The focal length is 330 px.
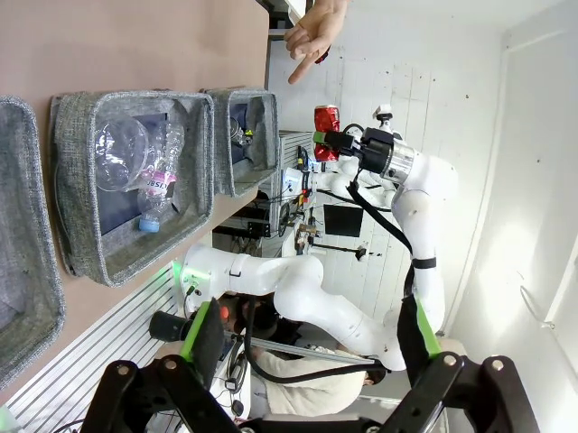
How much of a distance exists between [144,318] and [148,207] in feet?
1.30

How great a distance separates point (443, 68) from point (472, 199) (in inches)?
57.99

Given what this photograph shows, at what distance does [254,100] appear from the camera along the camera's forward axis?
0.82 m

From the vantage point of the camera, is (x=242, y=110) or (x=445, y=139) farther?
(x=445, y=139)

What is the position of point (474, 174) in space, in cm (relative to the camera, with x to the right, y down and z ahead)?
(199.0, -51.3, 317.9)

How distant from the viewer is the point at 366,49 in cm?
310.4

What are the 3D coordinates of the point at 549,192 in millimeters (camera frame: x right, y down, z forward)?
(1957, -220, 1941)

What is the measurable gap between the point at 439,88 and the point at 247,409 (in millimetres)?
3342

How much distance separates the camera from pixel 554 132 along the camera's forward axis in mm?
1867

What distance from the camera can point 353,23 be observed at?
3036 millimetres

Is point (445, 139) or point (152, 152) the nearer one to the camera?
point (152, 152)

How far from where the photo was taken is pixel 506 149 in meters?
2.76

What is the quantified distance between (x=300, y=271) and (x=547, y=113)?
98.93 inches

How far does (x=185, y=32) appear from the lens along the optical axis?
0.50 metres

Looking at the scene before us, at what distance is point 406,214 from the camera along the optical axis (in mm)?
665

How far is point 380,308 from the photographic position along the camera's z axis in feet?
12.78

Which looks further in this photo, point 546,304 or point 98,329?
point 546,304

